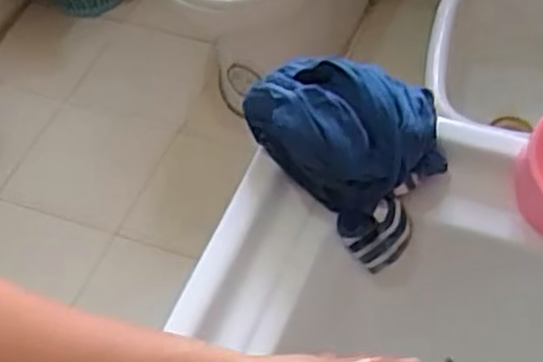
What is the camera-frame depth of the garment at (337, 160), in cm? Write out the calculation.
Edges: (259, 79), (404, 251)
Actual size across the view ~ 18.6 cm
Size in the image = sqrt((404 - 259)**2 + (251 - 79)**2) = 225 px
Focal length ~ 720 px
Distance from the camera = focal length * actual size / size in the image = 720 * 18.6 / 225 = 59.5 cm
